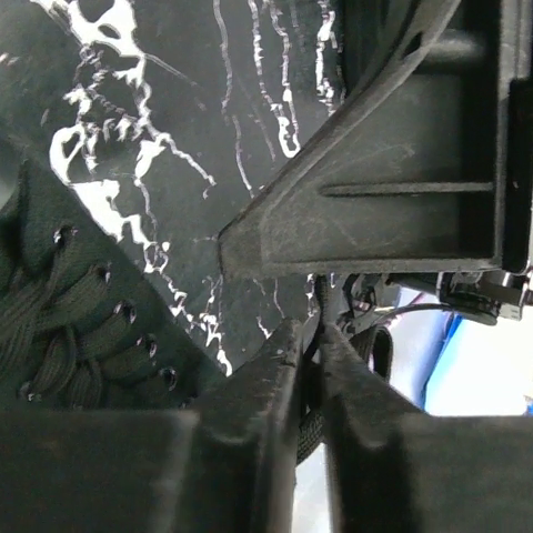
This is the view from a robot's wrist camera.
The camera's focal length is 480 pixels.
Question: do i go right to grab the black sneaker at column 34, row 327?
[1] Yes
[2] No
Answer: 2

